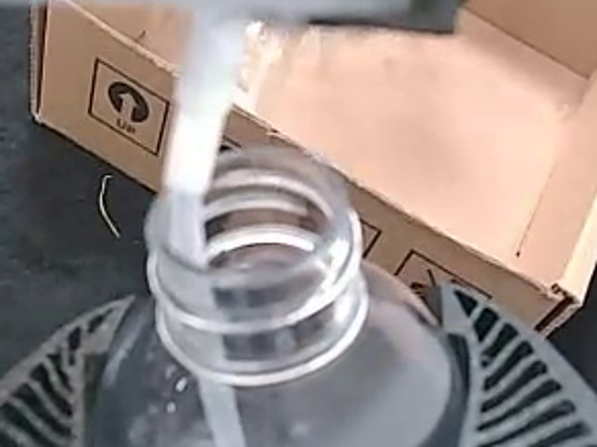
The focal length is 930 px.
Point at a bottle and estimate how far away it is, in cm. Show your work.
Pixel: (336, 366)
Edge pixels: (95, 415), (463, 415)
Size in the image = 463 - 95 = 368 px
True size ≈ 3.9 cm
Distance = focal length · true size / size in the image = 930 · 3.9 / 368 = 9.9 cm
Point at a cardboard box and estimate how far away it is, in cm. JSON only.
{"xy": [481, 143], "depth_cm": 31.6}
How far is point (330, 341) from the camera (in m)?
0.092
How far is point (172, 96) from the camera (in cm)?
24.1
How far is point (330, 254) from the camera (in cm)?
8.8
